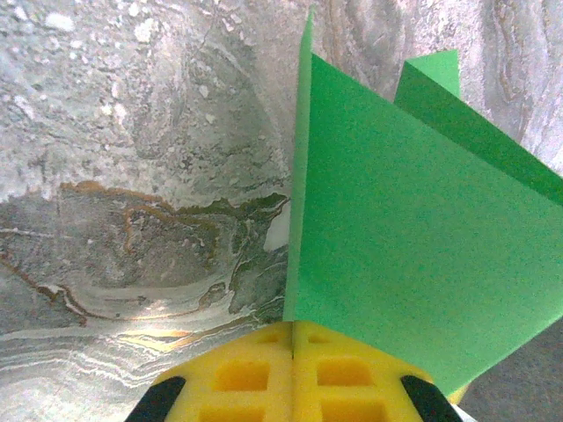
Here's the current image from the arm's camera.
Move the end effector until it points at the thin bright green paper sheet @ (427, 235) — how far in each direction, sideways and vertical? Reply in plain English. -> Translate 33 mm to the right and 31 mm up.
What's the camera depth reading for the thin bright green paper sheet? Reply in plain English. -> Maybe 83 mm.
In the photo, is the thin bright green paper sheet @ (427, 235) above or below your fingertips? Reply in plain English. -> The thin bright green paper sheet @ (427, 235) appears above the fingertips in the photo.
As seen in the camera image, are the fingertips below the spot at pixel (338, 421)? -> No.
